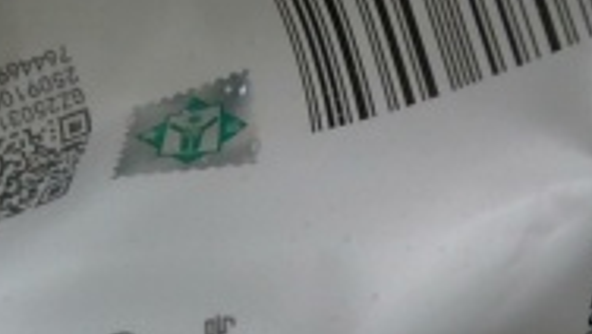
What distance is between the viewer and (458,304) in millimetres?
57

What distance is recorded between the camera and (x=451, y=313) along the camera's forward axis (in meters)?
0.057

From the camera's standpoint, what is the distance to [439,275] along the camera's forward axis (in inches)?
2.28

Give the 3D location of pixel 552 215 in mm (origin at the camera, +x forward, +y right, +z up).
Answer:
(58, 23, -4)

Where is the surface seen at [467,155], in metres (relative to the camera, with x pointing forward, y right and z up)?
(0.063, 0.016, 0.001)

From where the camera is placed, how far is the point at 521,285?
57mm

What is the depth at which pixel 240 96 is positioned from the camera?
0.233ft

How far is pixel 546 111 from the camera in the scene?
0.199 feet

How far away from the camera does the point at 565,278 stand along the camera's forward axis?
0.190 ft

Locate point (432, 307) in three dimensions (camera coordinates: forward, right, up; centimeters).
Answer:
(5.7, 1.2, -1.2)

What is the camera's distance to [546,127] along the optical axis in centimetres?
6.0

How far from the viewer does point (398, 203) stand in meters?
0.063
